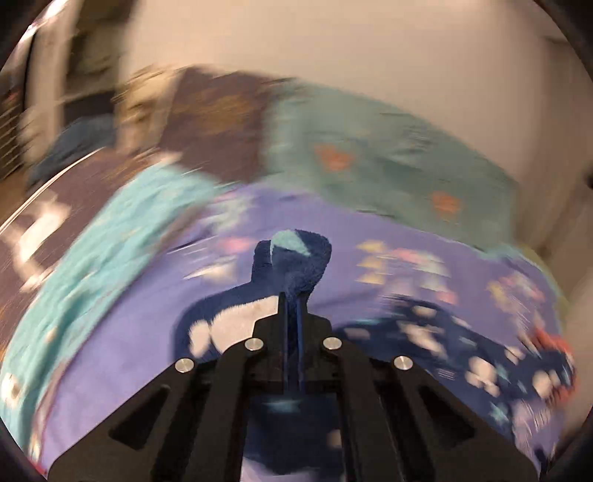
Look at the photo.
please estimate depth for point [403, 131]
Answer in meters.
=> 0.845 m.
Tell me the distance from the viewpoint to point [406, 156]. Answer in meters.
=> 0.869 m.
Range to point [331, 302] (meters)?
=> 0.418 m.
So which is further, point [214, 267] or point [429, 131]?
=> Point [429, 131].
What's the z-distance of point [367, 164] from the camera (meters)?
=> 0.885 m.
